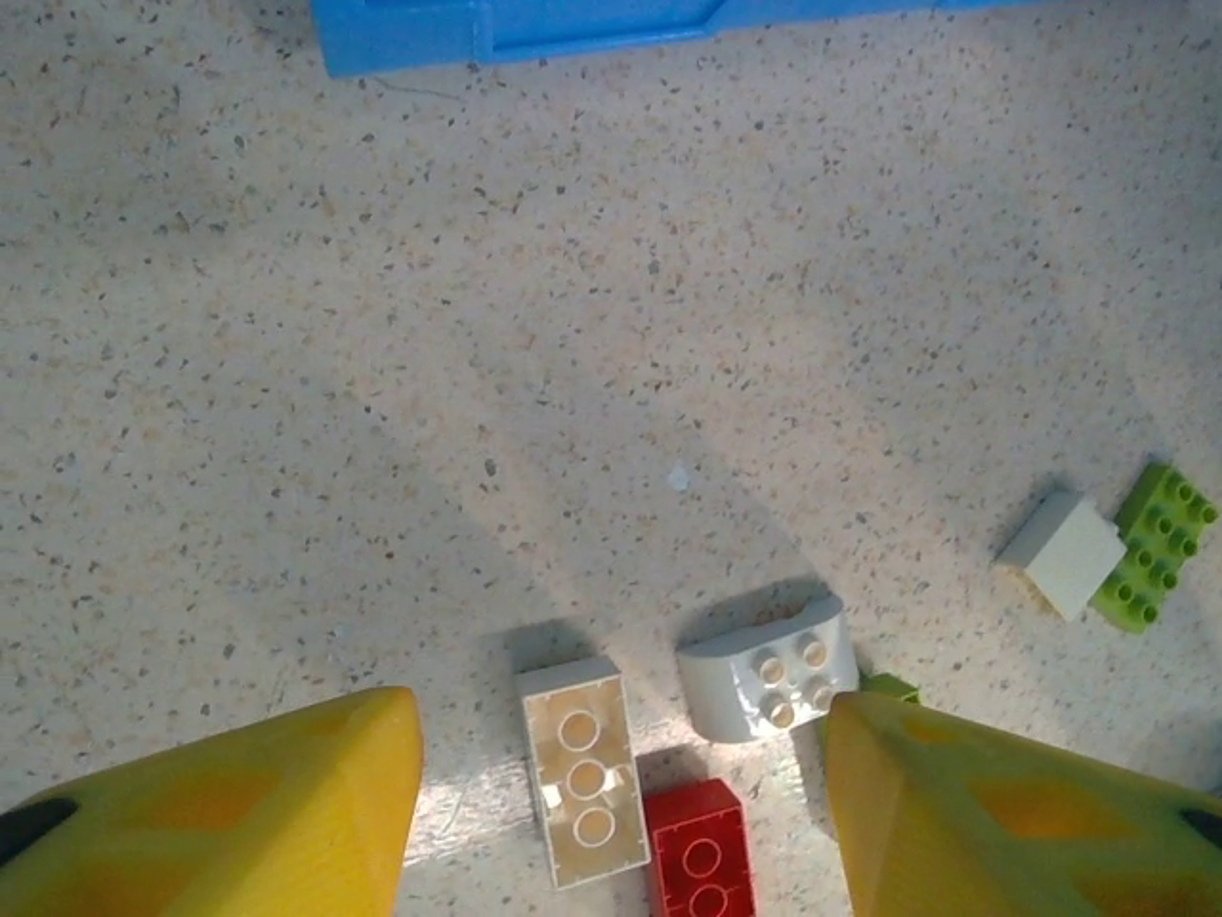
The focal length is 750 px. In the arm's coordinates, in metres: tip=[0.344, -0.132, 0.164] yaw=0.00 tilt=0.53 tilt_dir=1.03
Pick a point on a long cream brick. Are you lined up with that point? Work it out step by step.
Long cream brick: at (581, 774)
Where the gripper would land: (487, 551)
Error right in the picture ≈ 0.027 m
Error up in the picture ≈ -0.068 m
Picture right, in the arm's axes = (cos(yaw), sin(yaw)) = (cos(0.00), sin(0.00)) = (1.000, 0.000)
Picture up, in the arm's axes = (-sin(yaw), cos(yaw)) = (0.000, 1.000)
Move = error right · picture right + error up · picture up = 0.027 · (1.000, 0.000) + (-0.068) · (0.000, 1.000) = (0.027, -0.068) m
Target = tip + move = (0.344, -0.132) + (0.027, -0.068) = (0.371, -0.200) m
Distance to move = √(0.027² + (-0.068)²) = 0.073 m
Lined up (within 0.02 m)? 0.073 ≥ 0.02, so no
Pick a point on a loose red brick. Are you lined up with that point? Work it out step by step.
Loose red brick: at (697, 856)
Where the gripper would land: (487, 551)
Error right in the picture ≈ 0.067 m
Error up in the picture ≈ -0.102 m
Picture right, in the arm's axes = (cos(yaw), sin(yaw)) = (cos(0.00), sin(0.00)) = (1.000, 0.000)
Picture up, in the arm's axes = (-sin(yaw), cos(yaw)) = (0.000, 1.000)
Move = error right · picture right + error up · picture up = 0.067 · (1.000, 0.000) + (-0.102) · (0.000, 1.000) = (0.067, -0.102) m
Target = tip + move = (0.344, -0.132) + (0.067, -0.102) = (0.411, -0.234) m
Distance to move = √(0.067² + (-0.102)²) = 0.122 m
Lined up (within 0.02 m)? 0.122 ≥ 0.02, so no
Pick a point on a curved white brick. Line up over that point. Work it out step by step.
Curved white brick: at (768, 665)
Where the gripper would land: (487, 551)
Error right in the picture ≈ 0.089 m
Error up in the picture ≈ -0.038 m
Picture right, in the arm's axes = (cos(yaw), sin(yaw)) = (cos(0.00), sin(0.00)) = (1.000, 0.000)
Picture up, in the arm's axes = (-sin(yaw), cos(yaw)) = (0.000, 1.000)
Move = error right · picture right + error up · picture up = 0.089 · (1.000, 0.000) + (-0.038) · (0.000, 1.000) = (0.089, -0.038) m
Target = tip + move = (0.344, -0.132) + (0.089, -0.038) = (0.433, -0.170) m
Distance to move = √(0.089² + (-0.038)²) = 0.097 m
Lined up to begin with (within 0.02 m)? 0.097 ≥ 0.02, so no
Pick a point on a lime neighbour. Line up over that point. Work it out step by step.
Lime neighbour: at (1156, 545)
Where the gripper would land: (487, 551)
Error right in the picture ≈ 0.265 m
Error up in the picture ≈ -0.006 m
Picture right, in the arm's axes = (cos(yaw), sin(yaw)) = (cos(0.00), sin(0.00)) = (1.000, 0.000)
Picture up, in the arm's axes = (-sin(yaw), cos(yaw)) = (0.000, 1.000)
Move = error right · picture right + error up · picture up = 0.265 · (1.000, 0.000) + (-0.006) · (0.000, 1.000) = (0.265, -0.006) m
Target = tip + move = (0.344, -0.132) + (0.265, -0.006) = (0.609, -0.138) m
Distance to move = √(0.265² + (-0.006)²) = 0.265 m
Lined up to begin with (within 0.02 m)? 0.265 ≥ 0.02, so no
